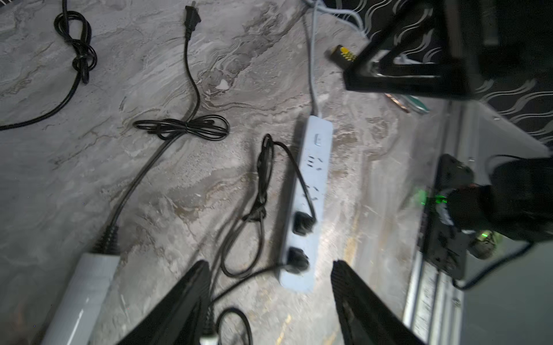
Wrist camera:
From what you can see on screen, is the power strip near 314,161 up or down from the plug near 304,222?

up

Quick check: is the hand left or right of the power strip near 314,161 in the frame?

left

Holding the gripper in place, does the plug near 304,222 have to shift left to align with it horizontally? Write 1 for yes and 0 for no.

1

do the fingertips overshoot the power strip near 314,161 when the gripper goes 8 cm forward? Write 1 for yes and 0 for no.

0

